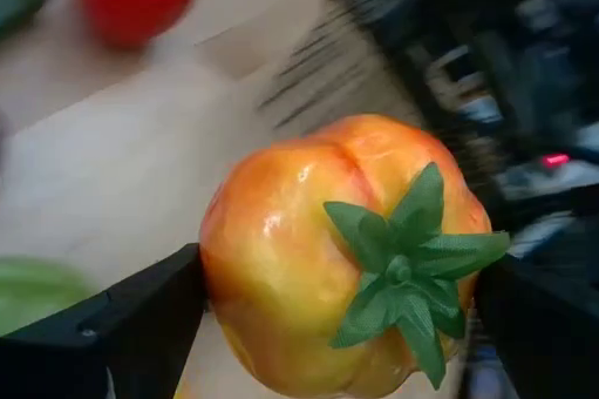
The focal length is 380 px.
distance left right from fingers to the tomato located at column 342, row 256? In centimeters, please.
The left/right displacement of the tomato located at column 342, row 256 relative to the tool tip is 0.1 cm to the right.
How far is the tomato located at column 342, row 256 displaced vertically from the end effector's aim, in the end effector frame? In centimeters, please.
The up/down offset of the tomato located at column 342, row 256 from the tool axis, in the gripper frame, is 1.4 cm up.
